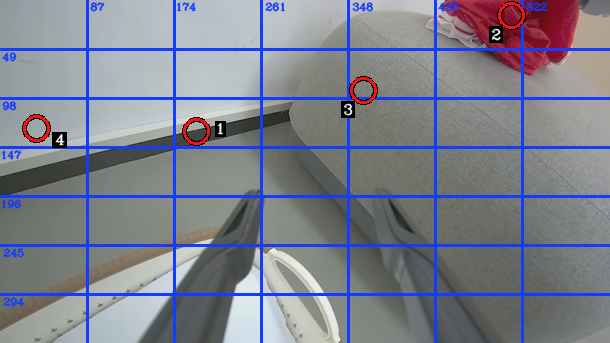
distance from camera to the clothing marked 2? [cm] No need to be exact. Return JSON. {"estimate_cm": 34}
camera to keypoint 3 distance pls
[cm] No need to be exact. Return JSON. {"estimate_cm": 40}
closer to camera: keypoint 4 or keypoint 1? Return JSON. {"estimate": "keypoint 4"}
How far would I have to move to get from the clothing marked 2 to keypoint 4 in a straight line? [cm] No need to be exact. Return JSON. {"estimate_cm": 64}
